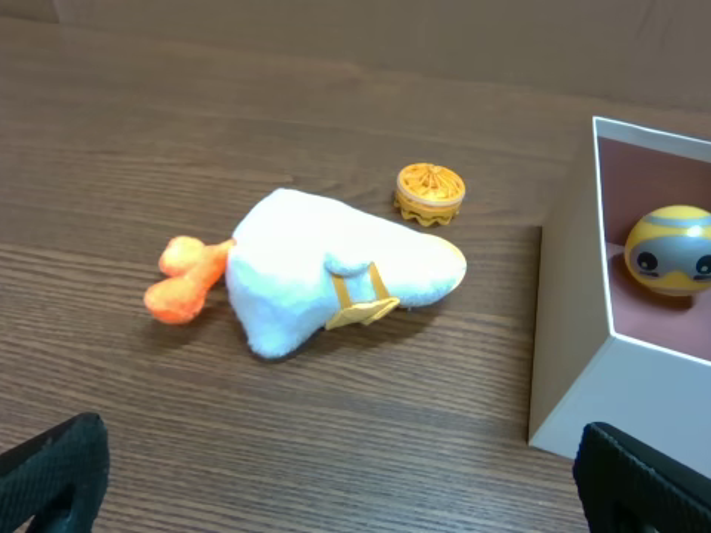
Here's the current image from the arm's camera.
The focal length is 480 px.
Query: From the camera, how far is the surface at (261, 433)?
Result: About 23.3 centimeters.
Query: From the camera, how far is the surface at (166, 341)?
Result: About 26.7 centimeters.
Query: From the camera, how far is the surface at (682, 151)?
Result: About 30.8 centimeters.
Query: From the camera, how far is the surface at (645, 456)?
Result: About 7.7 centimeters.
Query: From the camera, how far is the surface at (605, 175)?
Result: About 33.3 centimeters.
